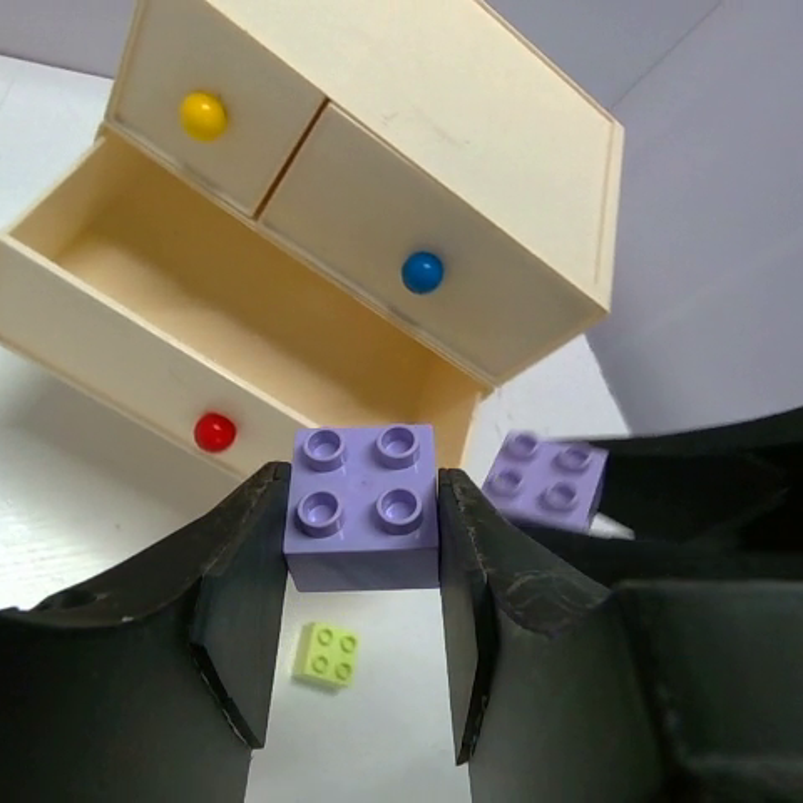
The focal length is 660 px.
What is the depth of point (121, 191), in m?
0.358
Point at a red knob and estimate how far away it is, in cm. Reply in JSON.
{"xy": [213, 434], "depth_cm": 29.6}
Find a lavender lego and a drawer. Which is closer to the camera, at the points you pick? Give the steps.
Lavender lego: pixel (362, 517), depth ~ 13.4 cm
Drawer: pixel (184, 49), depth ~ 25.2 cm
Compare the depths: 13.4 < 25.2
Answer: lavender lego
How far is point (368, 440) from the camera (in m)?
0.145
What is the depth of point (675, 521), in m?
0.211
